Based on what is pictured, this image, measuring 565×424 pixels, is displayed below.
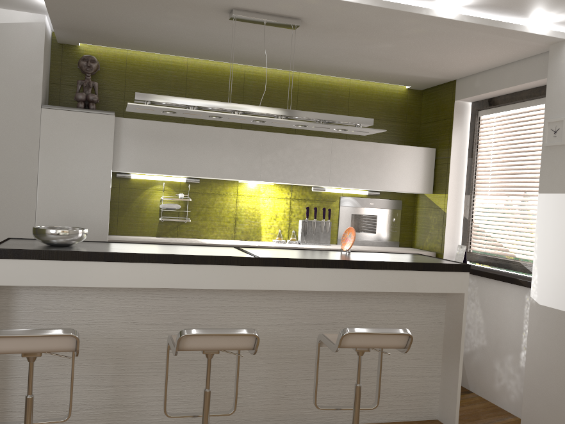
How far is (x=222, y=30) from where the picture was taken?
4057 millimetres

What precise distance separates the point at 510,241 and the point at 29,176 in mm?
3824

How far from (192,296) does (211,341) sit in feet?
2.66

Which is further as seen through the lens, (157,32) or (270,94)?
(270,94)

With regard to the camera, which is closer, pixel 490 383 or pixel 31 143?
pixel 31 143

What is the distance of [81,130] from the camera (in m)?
4.33

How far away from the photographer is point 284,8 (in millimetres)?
3518

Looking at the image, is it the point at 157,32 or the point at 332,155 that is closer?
the point at 157,32

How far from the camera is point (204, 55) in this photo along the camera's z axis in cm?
482

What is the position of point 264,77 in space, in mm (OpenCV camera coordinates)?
(-163, -1240, 5227)

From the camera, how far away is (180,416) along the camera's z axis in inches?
119

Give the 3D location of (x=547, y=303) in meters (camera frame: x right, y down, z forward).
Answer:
(1.78, 0.61, 3.85)

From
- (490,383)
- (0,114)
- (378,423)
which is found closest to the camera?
(378,423)

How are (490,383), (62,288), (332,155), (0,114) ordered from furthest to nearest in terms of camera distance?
(332,155)
(490,383)
(0,114)
(62,288)

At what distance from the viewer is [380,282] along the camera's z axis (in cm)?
364

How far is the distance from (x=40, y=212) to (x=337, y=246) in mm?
2558

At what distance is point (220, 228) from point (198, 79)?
135 cm

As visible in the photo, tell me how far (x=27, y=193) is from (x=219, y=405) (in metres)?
2.15

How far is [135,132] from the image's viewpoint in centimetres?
458

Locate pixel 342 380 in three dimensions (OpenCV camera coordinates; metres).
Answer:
(0.40, 1.13, 3.81)

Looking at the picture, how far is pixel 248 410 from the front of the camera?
3.62 metres

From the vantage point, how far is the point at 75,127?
4315mm

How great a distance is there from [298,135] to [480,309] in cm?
211
